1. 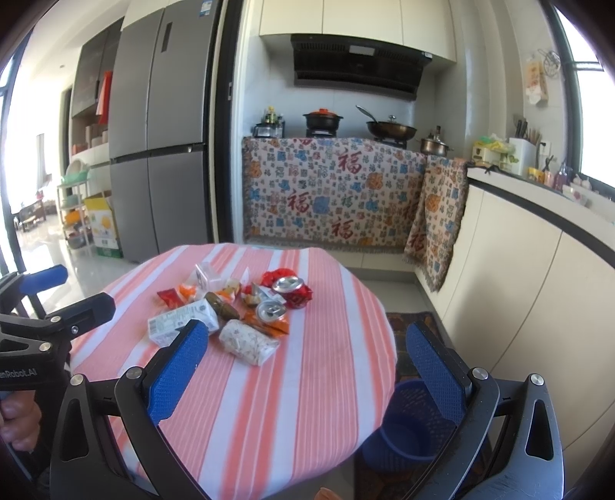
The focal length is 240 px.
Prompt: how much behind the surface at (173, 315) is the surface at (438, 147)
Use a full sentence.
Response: How much farther the surface at (438, 147) is than the surface at (173, 315) from the camera: 719 mm.

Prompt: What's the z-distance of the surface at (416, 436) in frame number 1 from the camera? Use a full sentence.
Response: The surface at (416, 436) in frame number 1 sits 516 mm from the camera.

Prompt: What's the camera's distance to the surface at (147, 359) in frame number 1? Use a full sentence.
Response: The depth at the surface at (147, 359) in frame number 1 is 297 mm.

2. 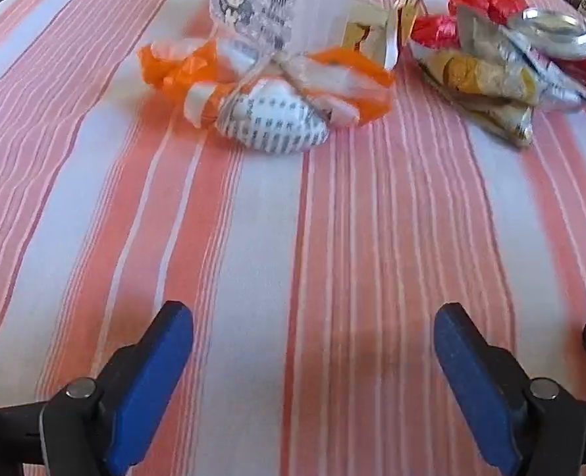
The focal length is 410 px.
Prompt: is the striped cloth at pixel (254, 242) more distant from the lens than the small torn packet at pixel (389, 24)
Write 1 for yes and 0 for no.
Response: 0

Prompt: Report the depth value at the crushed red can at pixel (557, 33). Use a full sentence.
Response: From the lens, the crushed red can at pixel (557, 33) is about 179 mm away.

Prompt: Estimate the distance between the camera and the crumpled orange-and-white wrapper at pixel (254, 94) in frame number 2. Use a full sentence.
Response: Seen from the camera, the crumpled orange-and-white wrapper at pixel (254, 94) in frame number 2 lies at a depth of 147 mm.

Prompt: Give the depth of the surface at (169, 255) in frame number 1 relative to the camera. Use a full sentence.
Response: Along the camera's viewing axis, the surface at (169, 255) in frame number 1 is 612 mm out.

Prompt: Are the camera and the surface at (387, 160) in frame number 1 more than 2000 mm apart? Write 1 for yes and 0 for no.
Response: 0

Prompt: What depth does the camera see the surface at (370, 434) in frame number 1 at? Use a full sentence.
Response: From the look of it, the surface at (370, 434) in frame number 1 is 238 mm from the camera.

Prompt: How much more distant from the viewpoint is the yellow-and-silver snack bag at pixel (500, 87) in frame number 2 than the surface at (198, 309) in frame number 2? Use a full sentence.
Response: The extra depth of the yellow-and-silver snack bag at pixel (500, 87) in frame number 2 over the surface at (198, 309) in frame number 2 is 35 mm.

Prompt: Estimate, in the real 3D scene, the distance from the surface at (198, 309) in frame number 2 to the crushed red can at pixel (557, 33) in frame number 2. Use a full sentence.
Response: The distance from the surface at (198, 309) in frame number 2 to the crushed red can at pixel (557, 33) in frame number 2 is 241 mm.

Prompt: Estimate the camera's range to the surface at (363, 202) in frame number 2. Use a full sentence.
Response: From where the picture was taken, the surface at (363, 202) in frame number 2 is about 158 mm away.

